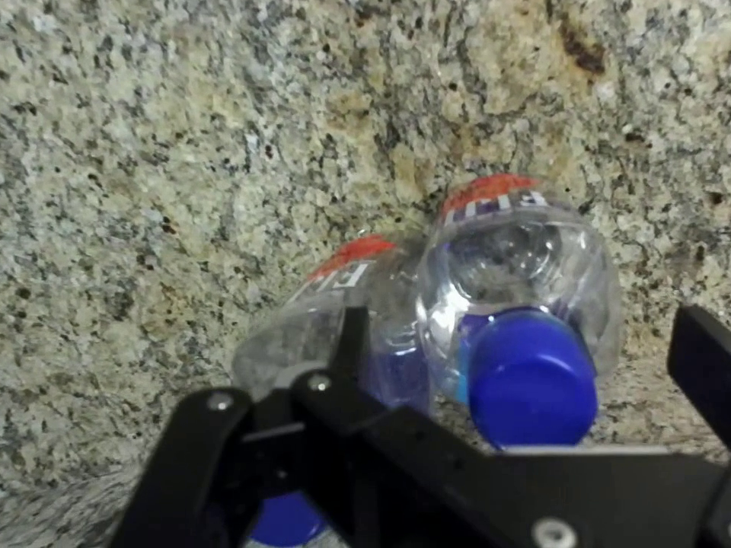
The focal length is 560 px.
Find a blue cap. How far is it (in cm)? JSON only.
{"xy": [533, 404], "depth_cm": 12.8}
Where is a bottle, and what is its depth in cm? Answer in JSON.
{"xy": [519, 320], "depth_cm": 14.1}
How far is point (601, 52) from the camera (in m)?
0.27
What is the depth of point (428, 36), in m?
0.27
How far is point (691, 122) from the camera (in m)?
0.27
